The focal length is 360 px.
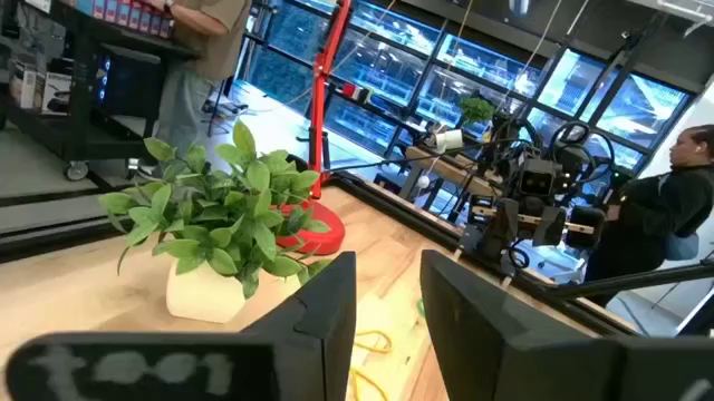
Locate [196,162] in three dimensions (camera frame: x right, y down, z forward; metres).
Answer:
(-0.121, -0.031, 0.268)

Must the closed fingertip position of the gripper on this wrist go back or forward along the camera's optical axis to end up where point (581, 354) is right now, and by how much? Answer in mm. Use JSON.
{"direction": "back", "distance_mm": 67}

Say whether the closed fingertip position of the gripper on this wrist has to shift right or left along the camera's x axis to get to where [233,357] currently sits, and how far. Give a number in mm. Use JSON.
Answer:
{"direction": "left", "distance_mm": 22}

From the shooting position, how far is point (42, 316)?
25.8 centimetres

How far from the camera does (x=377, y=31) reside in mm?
4396

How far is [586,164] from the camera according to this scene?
57.7 centimetres

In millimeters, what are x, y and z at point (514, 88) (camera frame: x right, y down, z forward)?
(1774, -1321, 4100)

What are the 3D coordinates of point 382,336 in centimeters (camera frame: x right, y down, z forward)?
(2.5, 14.7, 40.0)

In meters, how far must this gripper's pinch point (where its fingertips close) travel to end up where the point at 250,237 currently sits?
0.168

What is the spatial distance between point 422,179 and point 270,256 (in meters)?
1.915

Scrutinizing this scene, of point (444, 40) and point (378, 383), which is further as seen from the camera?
point (444, 40)

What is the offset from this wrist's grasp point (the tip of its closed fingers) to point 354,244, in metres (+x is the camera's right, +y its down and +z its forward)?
(-0.018, 0.046, 0.477)

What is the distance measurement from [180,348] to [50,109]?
275.1cm

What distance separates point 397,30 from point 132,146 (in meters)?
3.339

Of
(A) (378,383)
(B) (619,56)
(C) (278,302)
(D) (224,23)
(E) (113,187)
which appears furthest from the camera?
(B) (619,56)

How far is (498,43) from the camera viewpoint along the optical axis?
4.066 meters

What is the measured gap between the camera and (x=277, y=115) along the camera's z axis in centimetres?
489.4

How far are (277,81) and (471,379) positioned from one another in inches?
210.64

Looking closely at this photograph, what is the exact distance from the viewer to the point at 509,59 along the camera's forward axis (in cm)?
406.9

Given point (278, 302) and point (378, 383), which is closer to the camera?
point (378, 383)

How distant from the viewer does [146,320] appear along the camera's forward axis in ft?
0.957

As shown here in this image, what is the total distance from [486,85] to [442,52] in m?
0.646

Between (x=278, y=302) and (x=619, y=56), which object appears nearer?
(x=278, y=302)

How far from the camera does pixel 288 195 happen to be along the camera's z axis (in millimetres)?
311

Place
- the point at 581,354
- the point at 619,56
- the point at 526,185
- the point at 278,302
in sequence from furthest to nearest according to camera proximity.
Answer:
1. the point at 619,56
2. the point at 526,185
3. the point at 278,302
4. the point at 581,354

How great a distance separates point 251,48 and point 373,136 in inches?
85.17

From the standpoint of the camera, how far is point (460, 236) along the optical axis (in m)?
0.807
